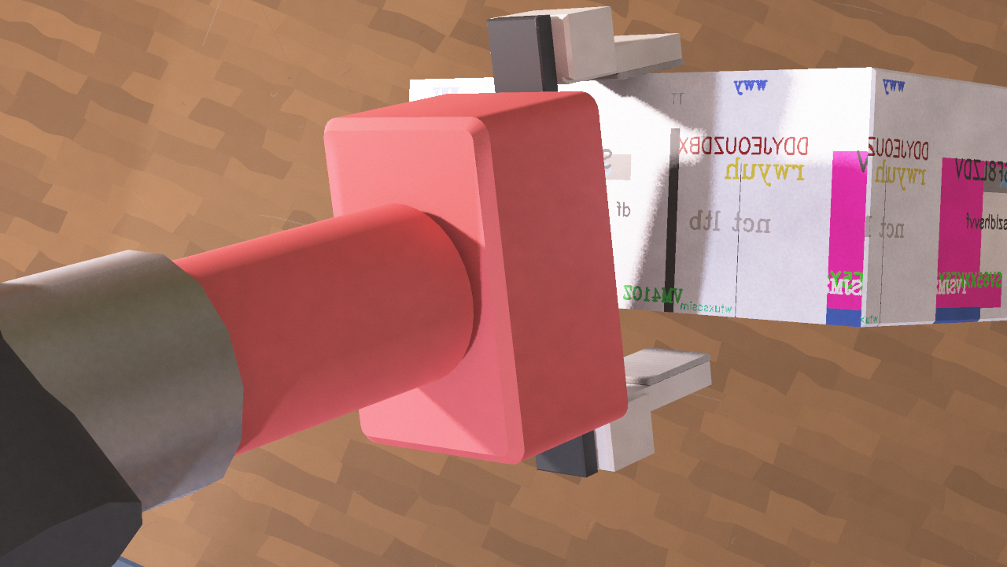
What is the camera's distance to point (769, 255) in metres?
0.494

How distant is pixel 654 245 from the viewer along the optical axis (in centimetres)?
51.9

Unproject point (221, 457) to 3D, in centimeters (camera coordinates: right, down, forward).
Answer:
(-5.9, 3.7, 40.1)

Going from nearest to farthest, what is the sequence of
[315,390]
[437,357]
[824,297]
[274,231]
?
1. [315,390]
2. [437,357]
3. [824,297]
4. [274,231]

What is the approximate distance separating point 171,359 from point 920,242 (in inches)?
8.18

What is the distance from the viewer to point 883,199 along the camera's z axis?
0.479 metres

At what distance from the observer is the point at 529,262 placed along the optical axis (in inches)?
18.13

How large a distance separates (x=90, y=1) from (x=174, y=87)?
10.5 cm

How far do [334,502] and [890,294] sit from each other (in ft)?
3.321

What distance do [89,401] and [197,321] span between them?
0.033 metres

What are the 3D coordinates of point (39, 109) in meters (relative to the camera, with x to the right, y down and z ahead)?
(-0.376, -0.141, 1.540)

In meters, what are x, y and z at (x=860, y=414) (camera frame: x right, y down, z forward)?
(0.276, 0.101, 1.473)

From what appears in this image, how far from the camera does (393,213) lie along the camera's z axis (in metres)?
0.456

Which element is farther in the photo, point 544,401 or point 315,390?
point 544,401

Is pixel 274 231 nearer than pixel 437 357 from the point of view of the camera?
No

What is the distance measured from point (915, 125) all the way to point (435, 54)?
1.084 meters

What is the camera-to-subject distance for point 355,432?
4.825ft

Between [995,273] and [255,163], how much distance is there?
1061 mm

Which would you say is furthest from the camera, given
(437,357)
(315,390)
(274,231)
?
(274,231)

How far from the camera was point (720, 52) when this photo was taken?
1.551 m

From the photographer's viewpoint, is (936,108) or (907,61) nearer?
(936,108)

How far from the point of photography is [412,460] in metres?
1.465

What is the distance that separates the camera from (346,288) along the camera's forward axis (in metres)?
0.428
